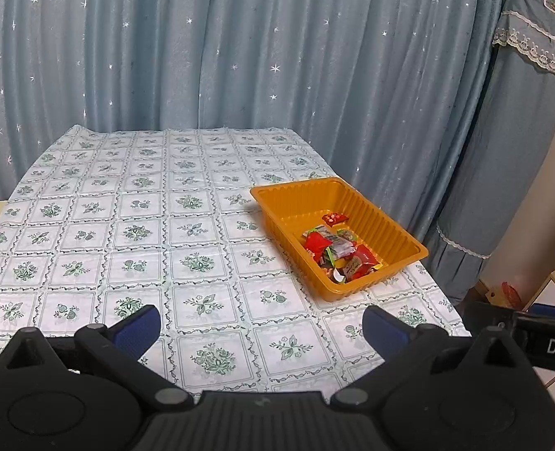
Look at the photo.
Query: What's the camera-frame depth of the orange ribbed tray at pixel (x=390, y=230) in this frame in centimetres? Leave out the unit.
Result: 54.1
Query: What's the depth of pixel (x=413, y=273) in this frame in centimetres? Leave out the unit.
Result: 53.1
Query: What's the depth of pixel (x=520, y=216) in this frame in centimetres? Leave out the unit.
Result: 126.6
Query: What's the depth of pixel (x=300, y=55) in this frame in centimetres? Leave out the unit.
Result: 93.2
